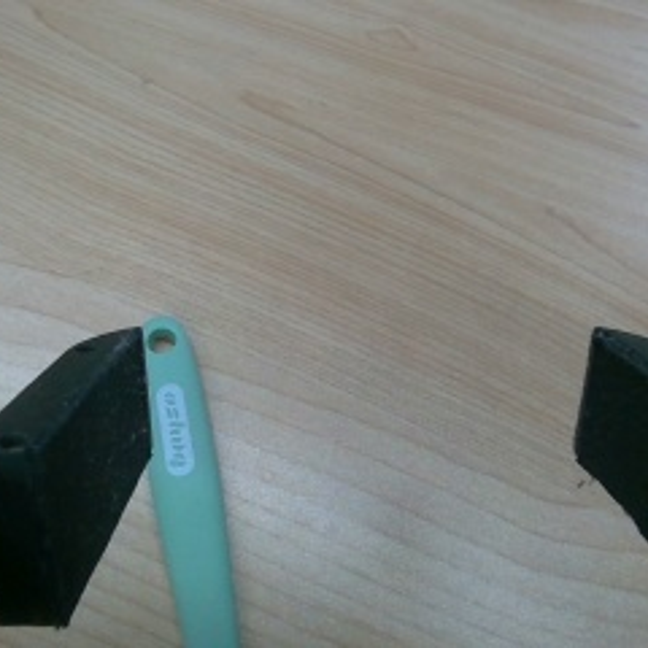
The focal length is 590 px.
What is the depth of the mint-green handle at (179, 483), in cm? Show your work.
Physical size: about 1.7 cm
Opposite edges: (153, 488), (220, 478)
Size in the image = sqrt((220 - 153)^2 + (488 - 478)^2) = 68 px
Distance = focal length * physical size / size in the image = 590 * 1.7 / 68 = 14.8 cm
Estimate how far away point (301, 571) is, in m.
0.147
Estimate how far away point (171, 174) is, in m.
0.197
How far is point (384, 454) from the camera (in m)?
0.162
